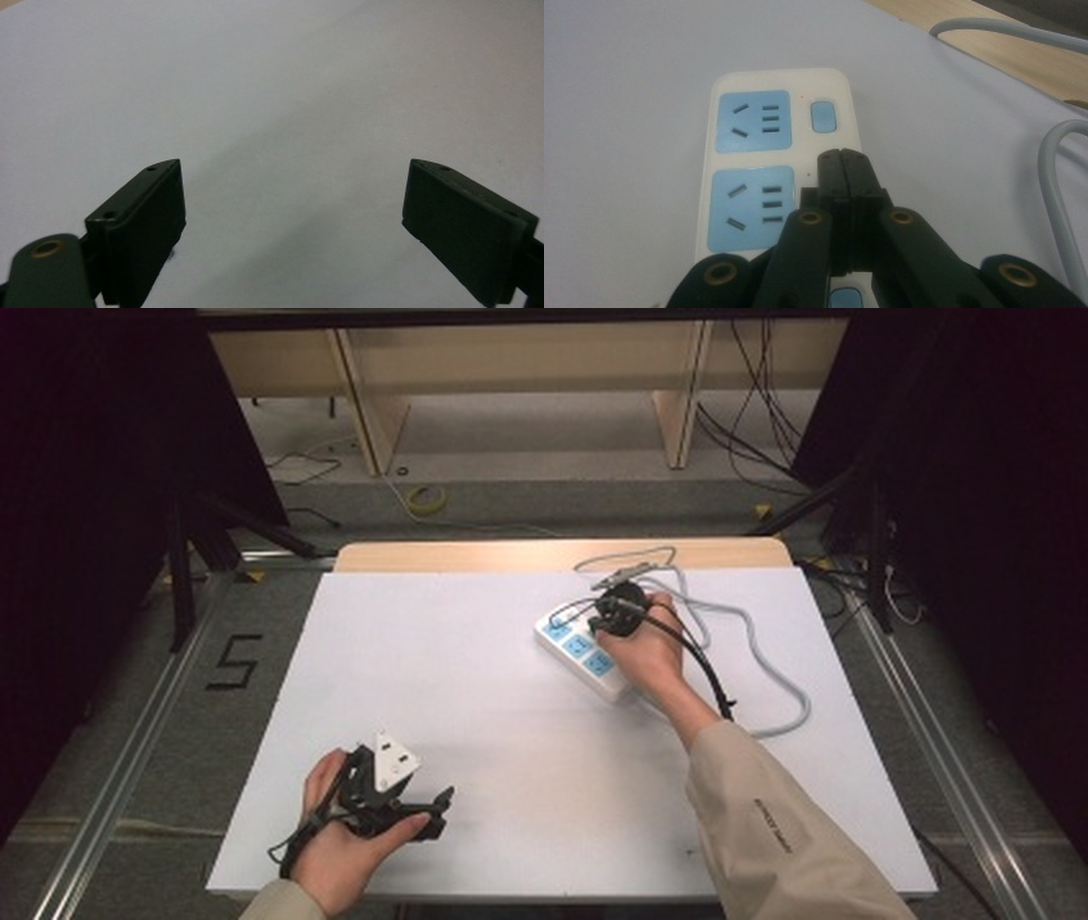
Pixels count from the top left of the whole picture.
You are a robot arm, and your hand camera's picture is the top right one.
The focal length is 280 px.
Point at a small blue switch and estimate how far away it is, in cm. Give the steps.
Location: (821, 116)
Opposite edges: (811, 117), (835, 117)
Span in pixels = 835 - 811 = 24 px
True span ≈ 1.2 cm
Depth = focal length * true span / span in pixels = 280 * 1.2 / 24 = 14.0 cm
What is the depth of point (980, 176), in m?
0.154
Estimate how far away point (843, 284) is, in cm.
8.2
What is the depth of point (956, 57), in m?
0.197
